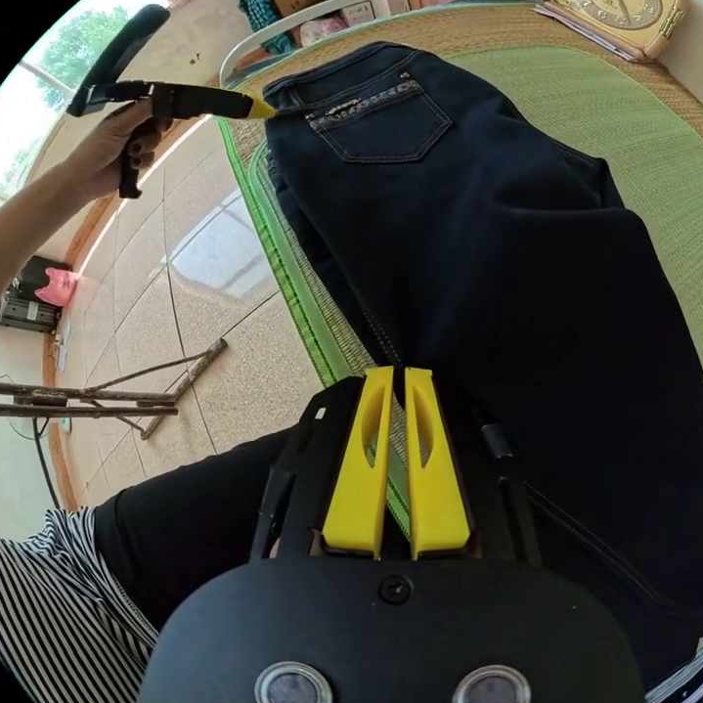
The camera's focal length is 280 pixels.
The estimated depth of the surface at (311, 174) from the camera is 0.326 m.
In camera coordinates, the surface at (157, 325) has a depth of 1.449 m.
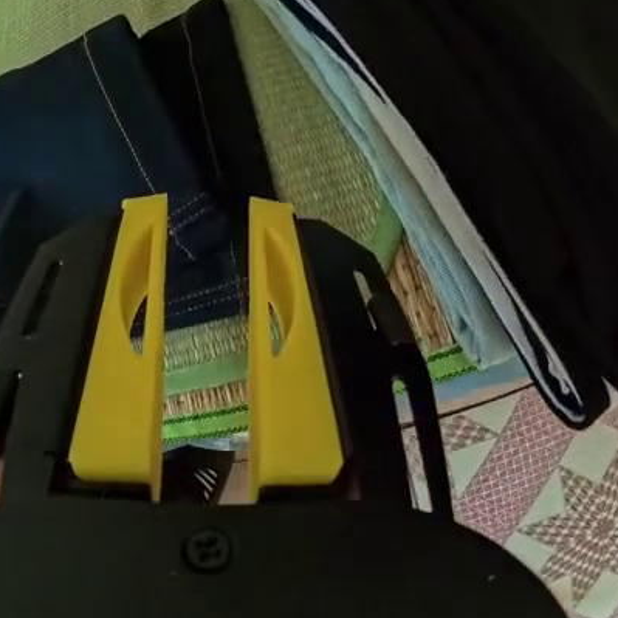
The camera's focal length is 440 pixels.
The estimated depth of the surface at (225, 330) from the camera is 0.312 m.
In camera coordinates, the surface at (544, 519) has a depth of 0.946 m.
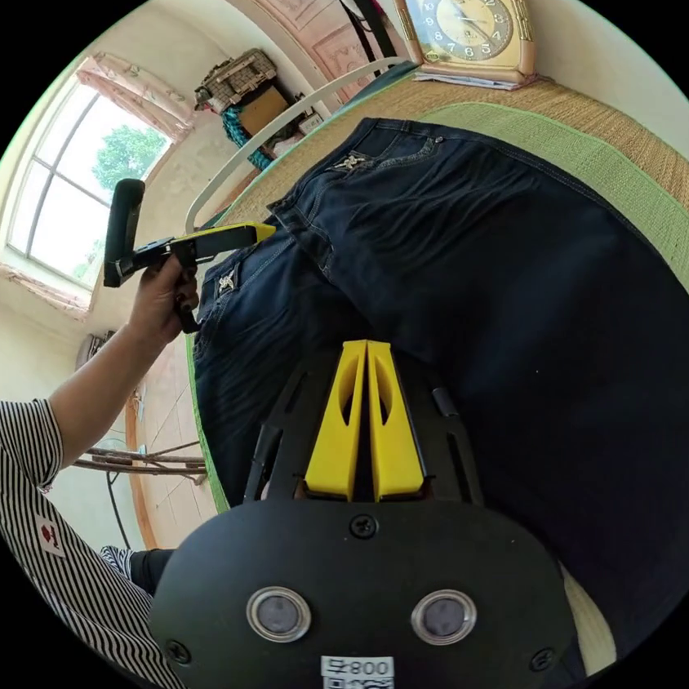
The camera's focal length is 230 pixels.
The estimated depth of the surface at (336, 242) from the camera is 0.283 m.
In camera coordinates, the surface at (486, 454) has a depth of 0.146 m.
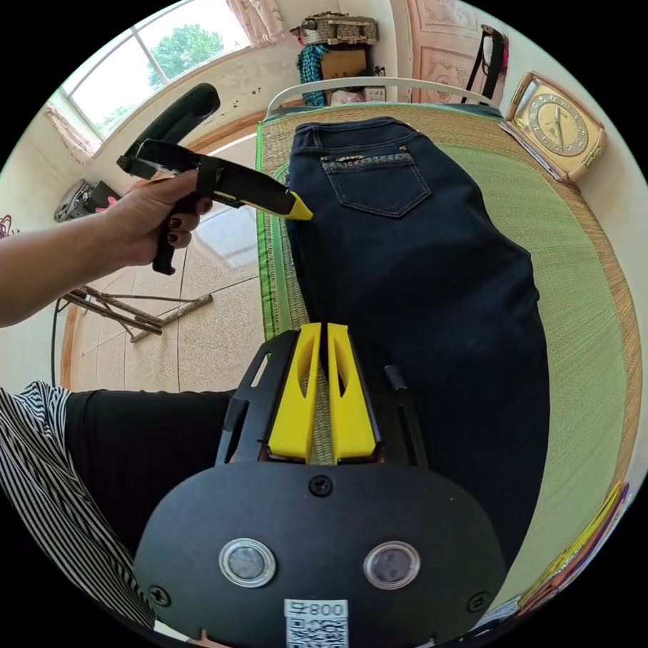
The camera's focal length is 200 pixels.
The estimated depth of the surface at (186, 368) from the camera is 0.988 m.
In camera coordinates, the surface at (190, 336) has a depth of 1.048 m.
